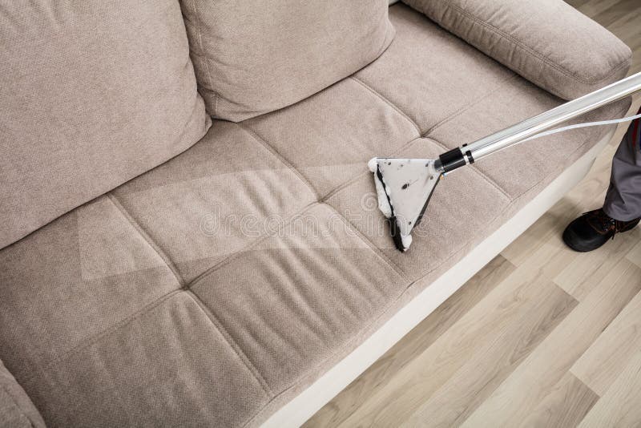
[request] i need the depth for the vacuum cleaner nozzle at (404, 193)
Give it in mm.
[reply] The camera is 1766 mm from the vacuum cleaner nozzle at (404, 193).
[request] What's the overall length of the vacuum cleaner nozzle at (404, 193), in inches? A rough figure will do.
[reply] About 10 in.
